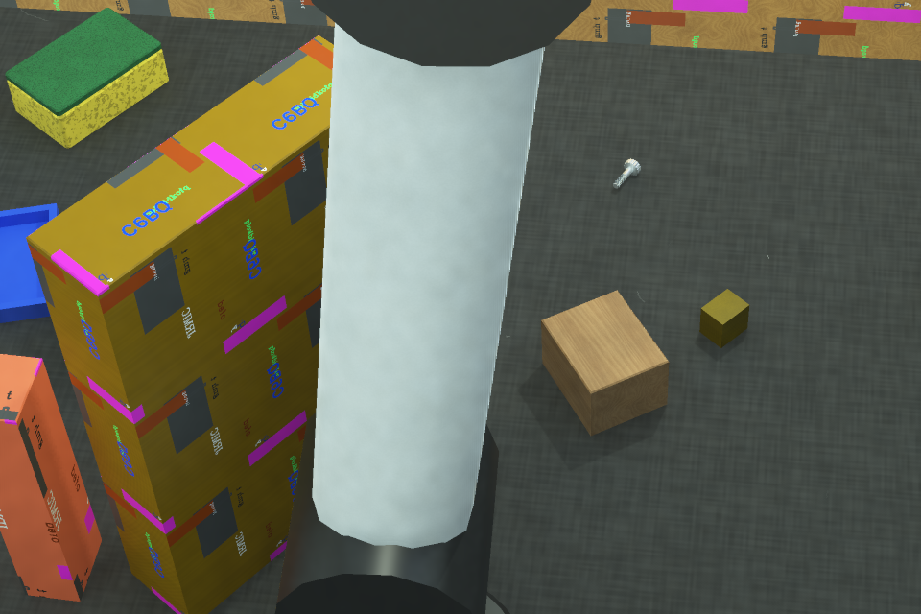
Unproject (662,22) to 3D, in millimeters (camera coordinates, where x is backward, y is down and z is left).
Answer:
(-1858, -265, -188)

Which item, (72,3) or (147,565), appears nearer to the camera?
(147,565)

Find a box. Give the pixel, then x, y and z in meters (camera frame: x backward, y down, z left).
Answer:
(201, 329), at (-1.050, 0.012, 0.136)

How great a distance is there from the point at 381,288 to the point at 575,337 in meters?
0.459

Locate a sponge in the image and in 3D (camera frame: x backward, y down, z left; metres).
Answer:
(87,77), at (-1.472, -0.170, 0.275)

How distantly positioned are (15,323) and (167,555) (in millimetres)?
290

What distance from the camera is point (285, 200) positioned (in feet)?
3.430

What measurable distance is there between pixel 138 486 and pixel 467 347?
0.316 meters

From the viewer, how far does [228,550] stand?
1185mm

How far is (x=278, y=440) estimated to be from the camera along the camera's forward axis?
116.3 cm

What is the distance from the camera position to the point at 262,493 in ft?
3.872

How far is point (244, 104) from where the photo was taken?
3.460ft

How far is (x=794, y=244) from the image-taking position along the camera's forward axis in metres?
1.381

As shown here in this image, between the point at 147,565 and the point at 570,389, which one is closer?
the point at 147,565

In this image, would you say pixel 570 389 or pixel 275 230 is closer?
pixel 275 230

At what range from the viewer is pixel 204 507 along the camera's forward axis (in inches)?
44.96

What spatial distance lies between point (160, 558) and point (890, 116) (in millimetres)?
640

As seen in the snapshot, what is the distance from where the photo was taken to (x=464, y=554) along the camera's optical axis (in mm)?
992

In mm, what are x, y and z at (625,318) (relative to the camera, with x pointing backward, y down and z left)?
(-1284, 8, -107)
